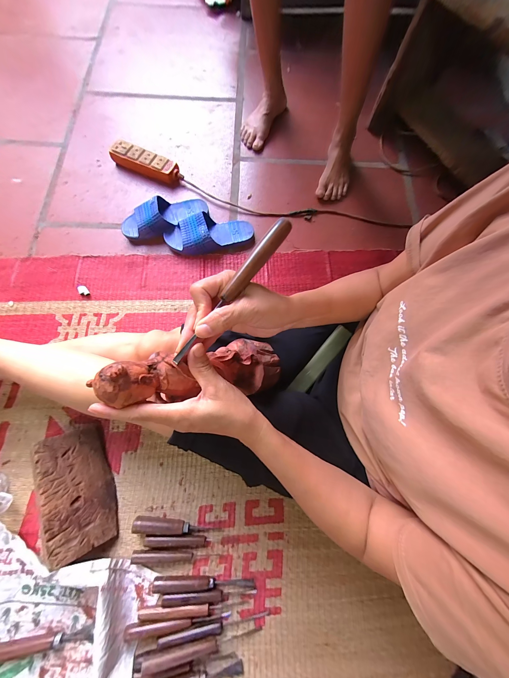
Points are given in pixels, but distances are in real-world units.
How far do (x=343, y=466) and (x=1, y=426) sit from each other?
0.67 meters

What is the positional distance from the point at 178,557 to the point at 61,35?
5.162ft

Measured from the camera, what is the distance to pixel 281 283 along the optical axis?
60.0 cm

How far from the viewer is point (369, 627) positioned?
16.23 inches

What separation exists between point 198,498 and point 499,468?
0.47 m

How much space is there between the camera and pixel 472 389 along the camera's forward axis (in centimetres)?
18.4

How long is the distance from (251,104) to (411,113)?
562 millimetres

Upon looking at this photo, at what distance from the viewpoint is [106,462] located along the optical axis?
18.93 inches

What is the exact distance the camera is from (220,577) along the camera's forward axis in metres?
0.43

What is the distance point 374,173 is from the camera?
2.394ft

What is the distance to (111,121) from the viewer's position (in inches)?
28.04

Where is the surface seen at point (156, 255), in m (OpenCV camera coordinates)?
(-0.251, -0.214, 0.600)

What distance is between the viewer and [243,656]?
400 millimetres

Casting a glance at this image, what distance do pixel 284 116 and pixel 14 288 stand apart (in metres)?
0.94

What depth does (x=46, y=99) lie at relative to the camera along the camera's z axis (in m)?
0.70

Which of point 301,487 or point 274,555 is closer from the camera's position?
point 301,487

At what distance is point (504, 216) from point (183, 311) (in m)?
0.53

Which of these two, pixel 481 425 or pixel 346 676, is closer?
pixel 481 425

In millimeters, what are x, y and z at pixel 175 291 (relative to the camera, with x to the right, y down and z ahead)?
(-195, -117, 580)

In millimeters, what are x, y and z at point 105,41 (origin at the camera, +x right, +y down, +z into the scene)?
(-489, -979, 774)

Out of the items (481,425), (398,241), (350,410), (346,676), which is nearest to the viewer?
(481,425)

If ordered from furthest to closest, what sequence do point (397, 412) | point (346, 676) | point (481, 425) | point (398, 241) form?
point (398, 241)
point (346, 676)
point (397, 412)
point (481, 425)

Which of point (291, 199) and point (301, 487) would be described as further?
point (291, 199)
